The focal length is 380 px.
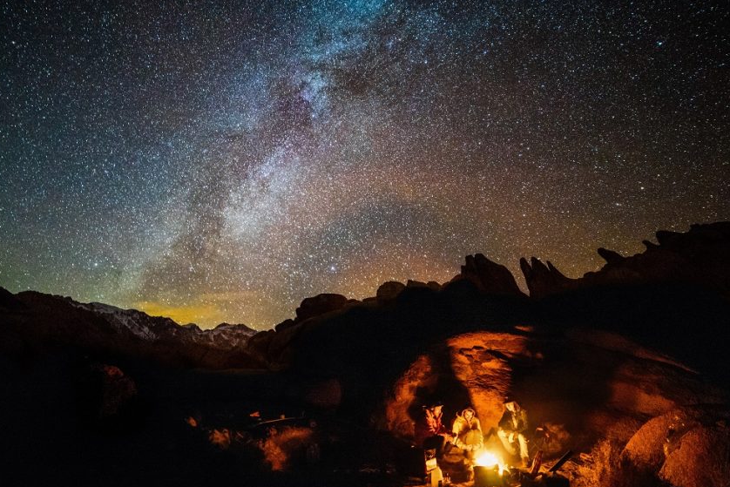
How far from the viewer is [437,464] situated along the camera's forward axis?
1221 cm

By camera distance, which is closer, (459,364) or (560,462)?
(560,462)

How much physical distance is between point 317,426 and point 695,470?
395 inches

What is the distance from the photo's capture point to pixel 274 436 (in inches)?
446

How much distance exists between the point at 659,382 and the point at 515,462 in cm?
505

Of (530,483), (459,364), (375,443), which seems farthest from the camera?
(459,364)

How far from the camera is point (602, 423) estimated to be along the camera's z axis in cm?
1399

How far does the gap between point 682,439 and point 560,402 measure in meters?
4.41

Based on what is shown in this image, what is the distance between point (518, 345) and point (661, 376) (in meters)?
3.91

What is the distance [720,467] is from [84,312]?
782 inches

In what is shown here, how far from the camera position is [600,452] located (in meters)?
13.2

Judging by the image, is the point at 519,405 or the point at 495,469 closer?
the point at 495,469

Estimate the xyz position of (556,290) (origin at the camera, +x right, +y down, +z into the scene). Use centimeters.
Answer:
(630, 160, 1317)

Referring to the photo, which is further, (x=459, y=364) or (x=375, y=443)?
(x=459, y=364)

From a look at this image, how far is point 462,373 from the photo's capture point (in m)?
16.1

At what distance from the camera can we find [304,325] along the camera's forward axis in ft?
55.3

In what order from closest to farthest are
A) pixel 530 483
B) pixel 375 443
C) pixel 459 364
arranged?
1. pixel 530 483
2. pixel 375 443
3. pixel 459 364

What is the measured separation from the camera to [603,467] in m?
12.7

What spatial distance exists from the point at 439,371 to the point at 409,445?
308 centimetres

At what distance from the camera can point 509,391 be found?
16096mm

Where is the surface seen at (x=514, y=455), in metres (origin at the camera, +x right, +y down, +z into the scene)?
(4.97, 7.15, 13.25)

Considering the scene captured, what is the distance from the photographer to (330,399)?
13658 millimetres

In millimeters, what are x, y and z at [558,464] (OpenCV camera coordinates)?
(5479, 6338, 11329)
